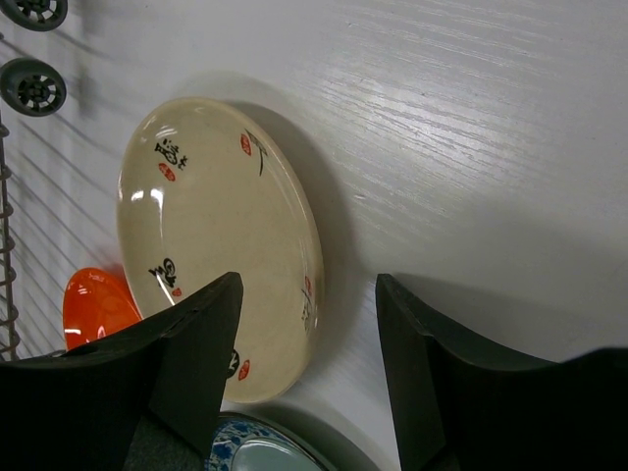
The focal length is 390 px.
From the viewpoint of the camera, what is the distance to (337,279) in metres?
0.16

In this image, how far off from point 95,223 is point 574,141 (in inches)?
11.79

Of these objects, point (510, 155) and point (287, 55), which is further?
point (287, 55)

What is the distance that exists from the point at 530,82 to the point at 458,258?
0.06 m

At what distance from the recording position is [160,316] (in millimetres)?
98

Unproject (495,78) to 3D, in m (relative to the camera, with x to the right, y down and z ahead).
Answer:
(0.052, -0.046, 0.115)

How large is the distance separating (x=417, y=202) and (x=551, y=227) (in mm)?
42

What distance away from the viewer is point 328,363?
175mm

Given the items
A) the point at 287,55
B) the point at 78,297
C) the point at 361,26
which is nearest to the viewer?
the point at 361,26

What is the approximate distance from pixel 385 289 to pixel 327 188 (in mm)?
52

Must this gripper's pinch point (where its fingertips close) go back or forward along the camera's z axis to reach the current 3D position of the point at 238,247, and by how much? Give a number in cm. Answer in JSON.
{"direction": "forward", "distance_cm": 4.5}

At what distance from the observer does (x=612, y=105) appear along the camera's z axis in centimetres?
10.0

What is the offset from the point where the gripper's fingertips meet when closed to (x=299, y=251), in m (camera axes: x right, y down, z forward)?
(-0.004, -0.011, 0.018)

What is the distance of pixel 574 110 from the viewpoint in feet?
0.34

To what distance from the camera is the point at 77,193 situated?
0.29 meters

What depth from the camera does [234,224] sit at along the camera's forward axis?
194 millimetres

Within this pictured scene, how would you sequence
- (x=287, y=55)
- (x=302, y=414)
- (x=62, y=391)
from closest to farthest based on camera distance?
(x=62, y=391)
(x=287, y=55)
(x=302, y=414)

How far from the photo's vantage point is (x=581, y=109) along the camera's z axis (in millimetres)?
104

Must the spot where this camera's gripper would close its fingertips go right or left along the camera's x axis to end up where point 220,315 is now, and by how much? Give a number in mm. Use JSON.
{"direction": "left", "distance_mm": 25}

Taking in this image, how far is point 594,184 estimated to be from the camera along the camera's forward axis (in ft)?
0.35

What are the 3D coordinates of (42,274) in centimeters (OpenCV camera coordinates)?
(-27.4, 4.1, 37.2)

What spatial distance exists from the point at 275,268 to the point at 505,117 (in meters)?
0.12

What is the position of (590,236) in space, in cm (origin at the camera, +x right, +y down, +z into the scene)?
(7.6, 0.1, 10.8)

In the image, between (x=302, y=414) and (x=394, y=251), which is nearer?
(x=394, y=251)

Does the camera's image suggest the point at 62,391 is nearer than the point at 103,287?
Yes

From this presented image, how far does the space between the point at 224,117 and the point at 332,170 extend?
0.06 metres

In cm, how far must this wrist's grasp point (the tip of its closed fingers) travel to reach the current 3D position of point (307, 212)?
2.8
